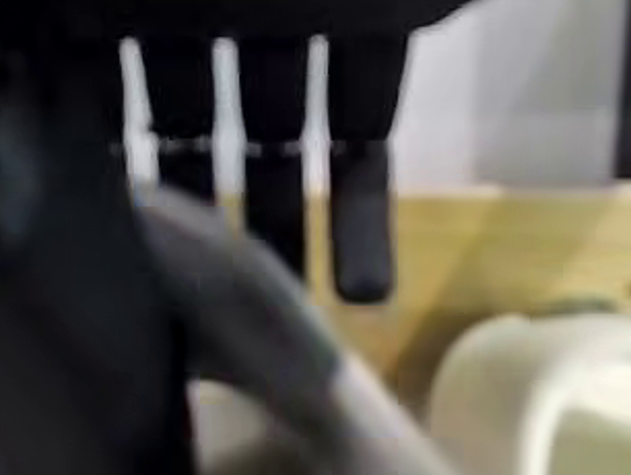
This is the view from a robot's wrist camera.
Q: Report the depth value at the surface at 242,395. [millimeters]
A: 109 mm.
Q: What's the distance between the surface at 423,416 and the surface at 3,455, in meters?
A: 0.169 m.
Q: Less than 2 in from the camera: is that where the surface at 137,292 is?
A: No.
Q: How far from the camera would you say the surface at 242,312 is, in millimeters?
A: 103 mm.
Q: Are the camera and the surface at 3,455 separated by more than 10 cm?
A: No.
